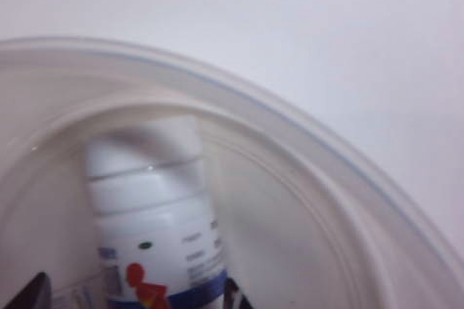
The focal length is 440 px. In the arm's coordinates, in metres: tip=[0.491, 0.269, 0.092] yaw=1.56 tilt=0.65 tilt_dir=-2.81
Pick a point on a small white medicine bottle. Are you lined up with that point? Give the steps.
Small white medicine bottle: pixel (150, 233)
Spot straight below the gripper: (143, 270)
Offset right in the picture ~ 0.002 m
Offset up in the picture ~ 0.008 m
Picture right, in the arm's axes = (cos(yaw), sin(yaw)) = (cos(1.56), sin(1.56)) = (0.011, 1.000)
Picture up, in the arm's axes = (-sin(yaw), cos(yaw)) = (-1.000, 0.011)
Move = offset right * picture right + offset up * picture up = 0.002 * (0.011, 1.000) + 0.008 * (-1.000, 0.011) = (-0.008, 0.002) m
Target = tip + move = (0.491, 0.269) + (-0.008, 0.002) = (0.483, 0.271) m
Length of the move = sqrt((-0.008)**2 + 0.002**2) = 0.008 m
Lined up (within 0.02 m)? 0.008 < 0.02, so yes
